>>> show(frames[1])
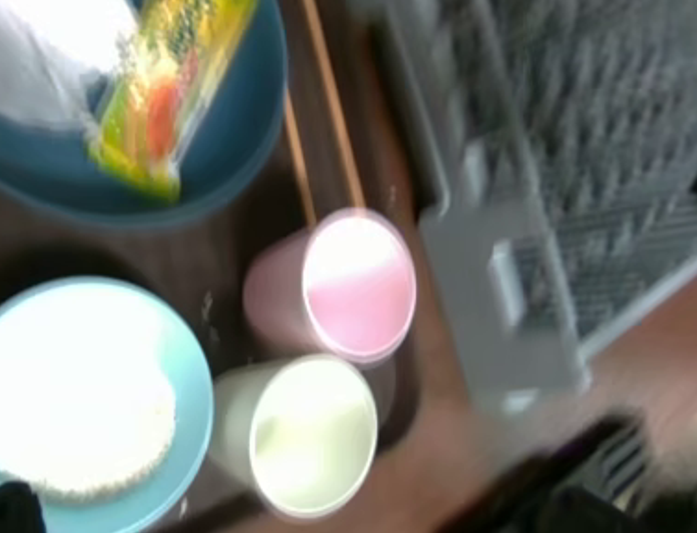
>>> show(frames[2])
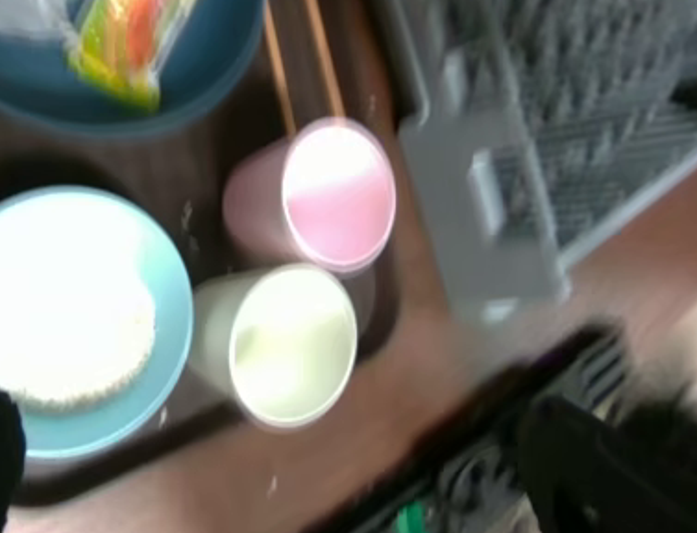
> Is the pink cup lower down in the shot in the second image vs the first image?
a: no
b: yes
a: no
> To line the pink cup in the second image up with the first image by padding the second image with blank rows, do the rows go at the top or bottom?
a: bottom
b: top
b: top
